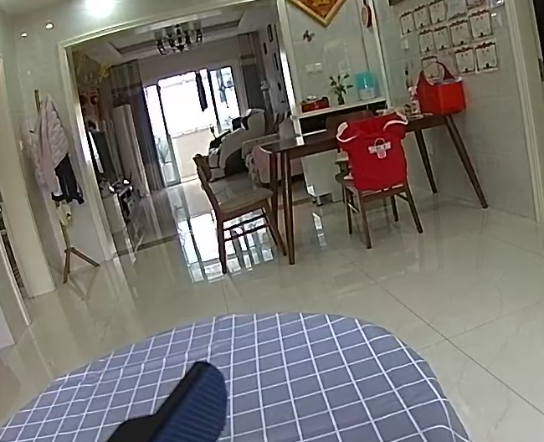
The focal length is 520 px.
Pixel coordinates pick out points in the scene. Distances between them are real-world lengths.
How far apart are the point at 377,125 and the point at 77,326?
2280mm

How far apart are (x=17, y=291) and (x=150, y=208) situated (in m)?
2.061

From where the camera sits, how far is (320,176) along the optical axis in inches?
183.80

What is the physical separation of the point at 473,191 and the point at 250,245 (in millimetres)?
1708

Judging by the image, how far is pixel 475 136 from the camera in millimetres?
3292

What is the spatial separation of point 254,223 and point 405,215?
3.855ft

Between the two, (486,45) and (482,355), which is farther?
(486,45)

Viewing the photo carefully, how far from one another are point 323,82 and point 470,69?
6.232 ft

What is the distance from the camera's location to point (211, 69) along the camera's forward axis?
532.5cm

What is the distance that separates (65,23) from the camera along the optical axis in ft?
14.192

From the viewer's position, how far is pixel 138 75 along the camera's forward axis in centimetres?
529.2

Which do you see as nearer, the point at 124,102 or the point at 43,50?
the point at 43,50

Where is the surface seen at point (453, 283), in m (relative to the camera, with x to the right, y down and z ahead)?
(0.850, 0.299, 2.322)

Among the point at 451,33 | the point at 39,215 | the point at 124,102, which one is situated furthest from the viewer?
the point at 124,102

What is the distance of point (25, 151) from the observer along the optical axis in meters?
4.230

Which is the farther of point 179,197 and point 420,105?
point 179,197

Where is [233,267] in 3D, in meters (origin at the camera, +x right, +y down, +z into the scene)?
(-0.267, 0.313, 3.537)

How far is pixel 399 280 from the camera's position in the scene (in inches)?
100.76

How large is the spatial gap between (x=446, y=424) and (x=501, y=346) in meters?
1.456

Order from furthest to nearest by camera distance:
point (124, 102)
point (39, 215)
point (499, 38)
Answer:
point (124, 102), point (39, 215), point (499, 38)

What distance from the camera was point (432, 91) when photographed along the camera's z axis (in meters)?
3.347

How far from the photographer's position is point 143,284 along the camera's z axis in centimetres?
370.9

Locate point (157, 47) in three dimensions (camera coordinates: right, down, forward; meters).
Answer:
(-1.315, -1.821, 5.284)
